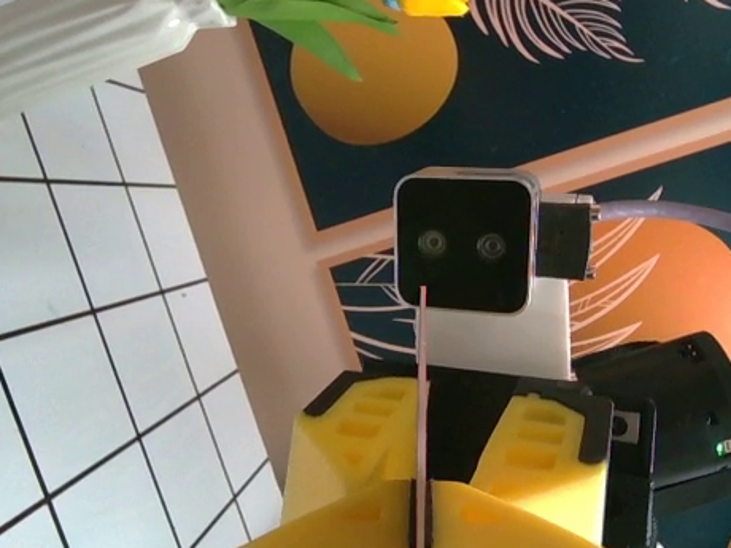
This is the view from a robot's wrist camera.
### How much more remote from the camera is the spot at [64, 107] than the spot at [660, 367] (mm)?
275 mm

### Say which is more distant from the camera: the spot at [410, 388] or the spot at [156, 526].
The spot at [156, 526]

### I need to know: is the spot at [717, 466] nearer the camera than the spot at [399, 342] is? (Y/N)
Y

